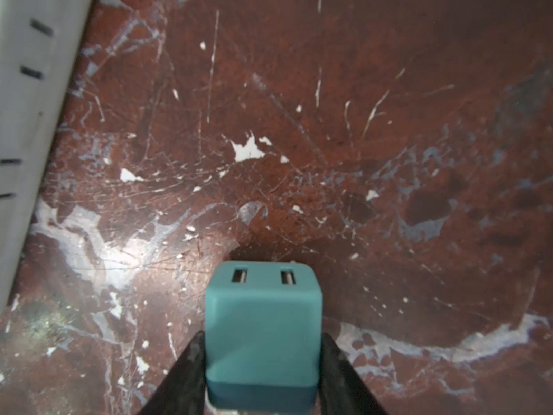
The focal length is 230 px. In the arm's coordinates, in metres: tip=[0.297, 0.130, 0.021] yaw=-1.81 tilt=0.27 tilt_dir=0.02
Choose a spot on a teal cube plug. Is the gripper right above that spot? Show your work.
Teal cube plug: at (264, 323)
Going straight down, the gripper lands at: (255, 342)
Offset right in the picture ≈ 0.004 m
Offset up in the picture ≈ 0.017 m
Picture right, in the arm's axes = (cos(yaw), sin(yaw)) = (cos(-1.81), sin(-1.81)) = (-0.237, -0.972)
Picture up, in the arm's axes = (-sin(yaw), cos(yaw)) = (0.972, -0.237)
Move = offset right × picture right + offset up × picture up = 0.004 × (-0.237, -0.972) + 0.017 × (0.972, -0.237) = (0.016, -0.008) m
Goal = tip + move = (0.297, 0.130) + (0.016, -0.008) = (0.313, 0.122) m
Distance to move = √(0.016² + (-0.008)²) = 0.018 m
Lined up (within 0.02 m)? 0.018 < 0.02, so yes
